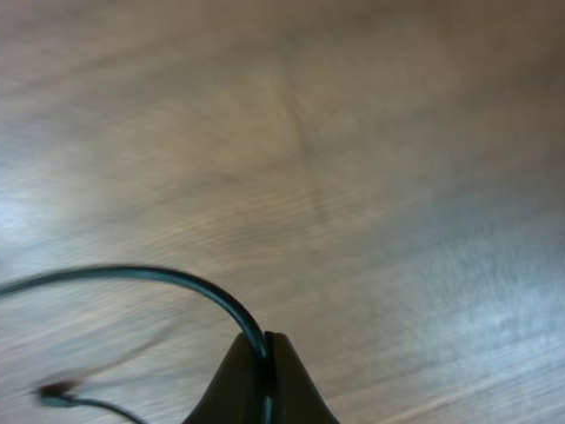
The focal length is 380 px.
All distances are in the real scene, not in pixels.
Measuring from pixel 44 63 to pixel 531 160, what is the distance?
0.27 m

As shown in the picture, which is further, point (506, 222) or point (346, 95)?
point (506, 222)

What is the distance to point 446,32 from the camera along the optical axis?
0.698 ft

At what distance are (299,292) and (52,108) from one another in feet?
0.54

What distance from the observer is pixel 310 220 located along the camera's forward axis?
0.708 feet

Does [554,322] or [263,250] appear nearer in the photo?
[263,250]

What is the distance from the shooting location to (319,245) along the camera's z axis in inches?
8.59

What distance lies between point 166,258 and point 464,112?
186 millimetres

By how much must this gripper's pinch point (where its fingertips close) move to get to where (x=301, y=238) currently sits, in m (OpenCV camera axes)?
(0.016, -0.020, 0.122)

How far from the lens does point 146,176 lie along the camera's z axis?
0.661ft

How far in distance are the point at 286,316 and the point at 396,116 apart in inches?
5.06

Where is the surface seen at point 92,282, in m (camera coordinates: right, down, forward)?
(-0.105, 0.039, 0.205)

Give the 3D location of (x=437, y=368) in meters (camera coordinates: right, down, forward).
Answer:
(0.094, 0.095, 0.237)

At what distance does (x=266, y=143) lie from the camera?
0.21 meters

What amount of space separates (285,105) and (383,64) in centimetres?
5.8

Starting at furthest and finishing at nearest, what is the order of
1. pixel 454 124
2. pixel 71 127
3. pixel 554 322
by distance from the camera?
pixel 554 322 → pixel 454 124 → pixel 71 127

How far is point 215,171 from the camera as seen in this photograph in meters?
0.21

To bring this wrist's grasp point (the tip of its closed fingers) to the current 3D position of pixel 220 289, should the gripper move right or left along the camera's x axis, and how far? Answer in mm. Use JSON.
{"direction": "left", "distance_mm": 30}

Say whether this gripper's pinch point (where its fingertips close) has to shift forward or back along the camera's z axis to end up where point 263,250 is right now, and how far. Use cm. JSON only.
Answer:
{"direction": "forward", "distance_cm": 12.0}

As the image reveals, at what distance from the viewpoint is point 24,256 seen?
0.20 meters

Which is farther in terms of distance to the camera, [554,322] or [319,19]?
[554,322]

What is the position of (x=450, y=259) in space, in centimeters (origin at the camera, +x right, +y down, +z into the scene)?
(9.8, 2.8, 22.9)

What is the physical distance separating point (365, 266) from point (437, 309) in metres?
0.05

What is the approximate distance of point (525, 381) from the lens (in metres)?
0.25

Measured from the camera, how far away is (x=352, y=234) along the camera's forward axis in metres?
0.22

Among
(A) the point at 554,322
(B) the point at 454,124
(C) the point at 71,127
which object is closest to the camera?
(C) the point at 71,127

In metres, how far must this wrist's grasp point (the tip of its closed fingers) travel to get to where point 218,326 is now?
0.13
